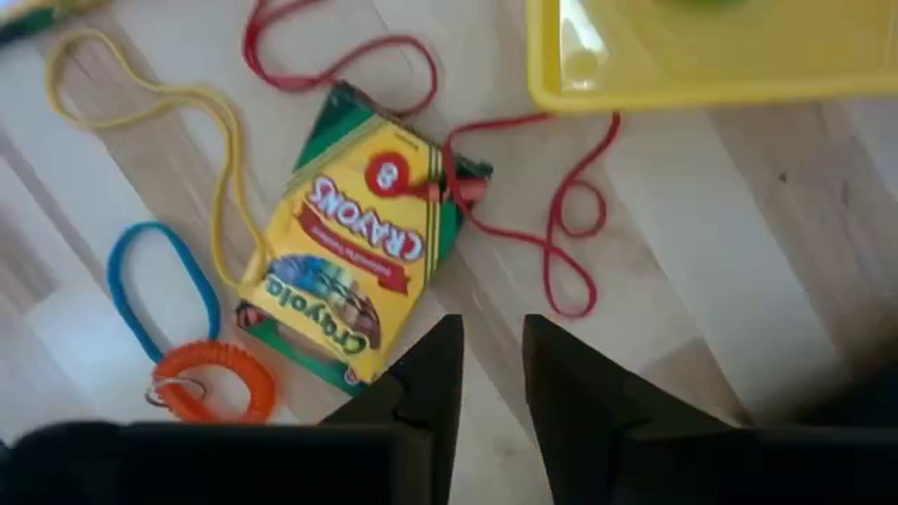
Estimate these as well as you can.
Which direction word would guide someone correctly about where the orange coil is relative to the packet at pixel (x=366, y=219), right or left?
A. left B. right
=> A
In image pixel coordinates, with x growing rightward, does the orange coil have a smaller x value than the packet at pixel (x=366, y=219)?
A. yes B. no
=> A
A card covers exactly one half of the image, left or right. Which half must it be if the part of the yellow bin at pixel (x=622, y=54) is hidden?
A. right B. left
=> A
